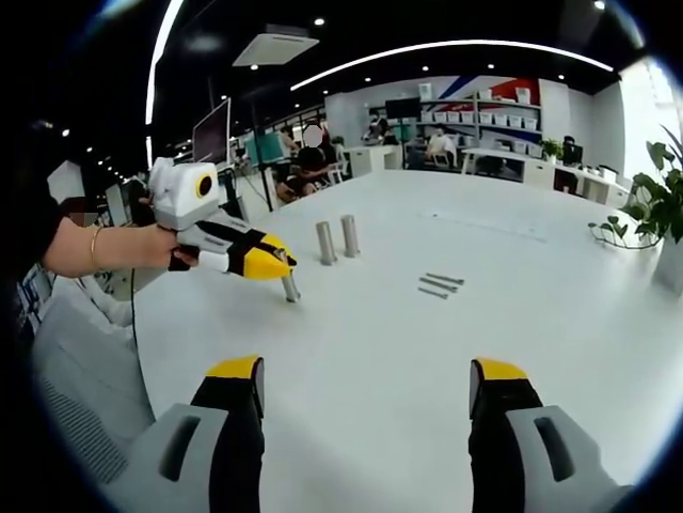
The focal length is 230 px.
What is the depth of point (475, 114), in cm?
370.8
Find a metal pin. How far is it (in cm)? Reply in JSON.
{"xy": [328, 257], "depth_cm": 34.3}
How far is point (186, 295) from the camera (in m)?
0.318
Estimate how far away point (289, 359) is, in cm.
20.2
